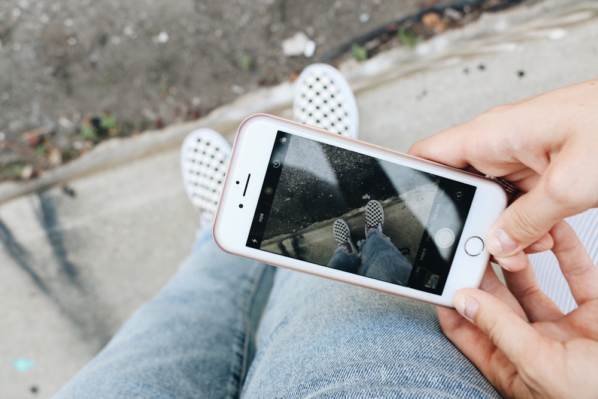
Q1. Quick check: width of the rose gold iphone?
A1. 6.8cm

Q2. Longest side of the rose gold iphone — how long?
A2. 13.3cm

